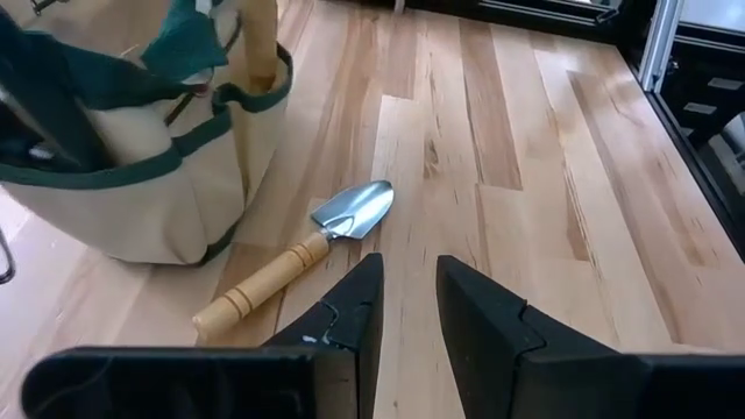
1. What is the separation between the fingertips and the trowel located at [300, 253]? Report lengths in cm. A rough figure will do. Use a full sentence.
Distance from the claw tips to the trowel located at [300, 253] is estimated at 15 cm.
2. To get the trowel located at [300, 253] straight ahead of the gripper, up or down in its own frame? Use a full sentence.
In the gripper frame, pointing straight at the trowel located at [300, 253] requires the gripper to move down.
